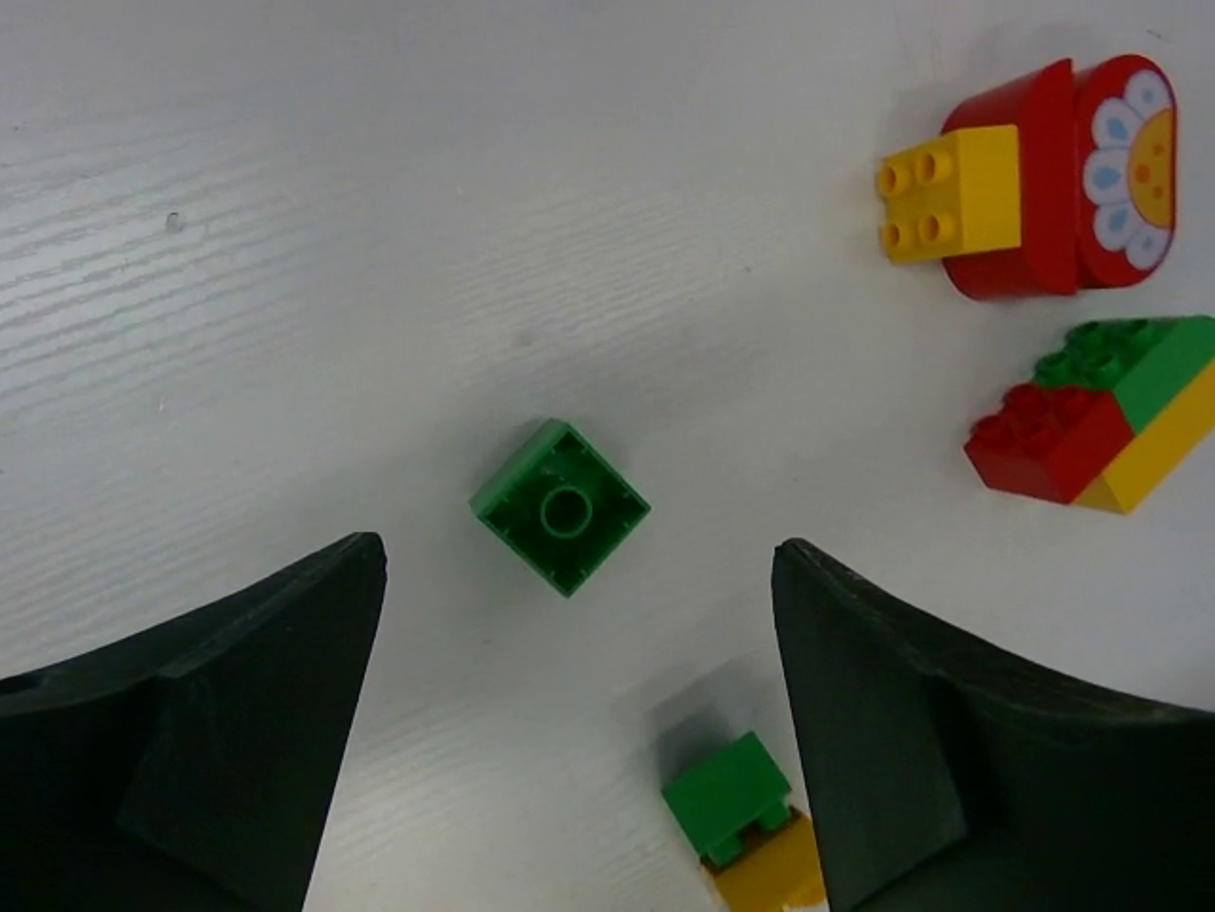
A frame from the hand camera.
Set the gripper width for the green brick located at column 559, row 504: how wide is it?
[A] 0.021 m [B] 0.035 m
B
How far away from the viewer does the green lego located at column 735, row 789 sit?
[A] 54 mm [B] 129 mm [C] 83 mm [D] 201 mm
D
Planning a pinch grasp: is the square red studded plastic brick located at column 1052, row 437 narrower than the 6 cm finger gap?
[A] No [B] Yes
B
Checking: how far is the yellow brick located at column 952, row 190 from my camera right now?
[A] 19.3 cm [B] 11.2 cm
A
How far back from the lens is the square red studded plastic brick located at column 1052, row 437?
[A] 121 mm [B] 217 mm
B
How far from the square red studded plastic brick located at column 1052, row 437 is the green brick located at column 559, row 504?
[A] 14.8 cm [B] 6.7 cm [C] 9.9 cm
A
